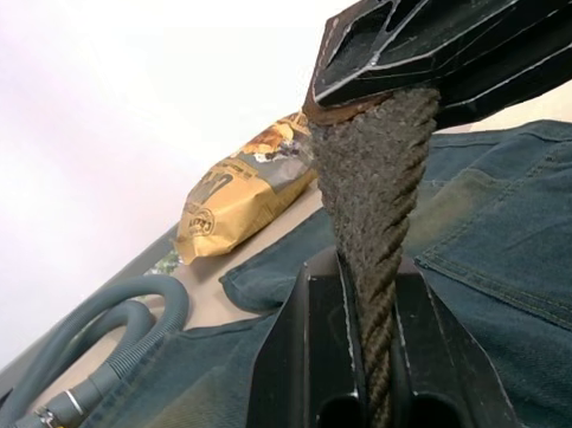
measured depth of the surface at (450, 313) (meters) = 0.065
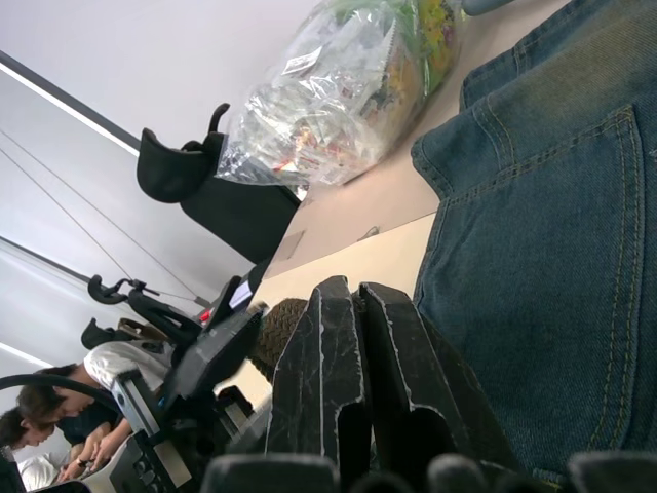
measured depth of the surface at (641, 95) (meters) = 0.211
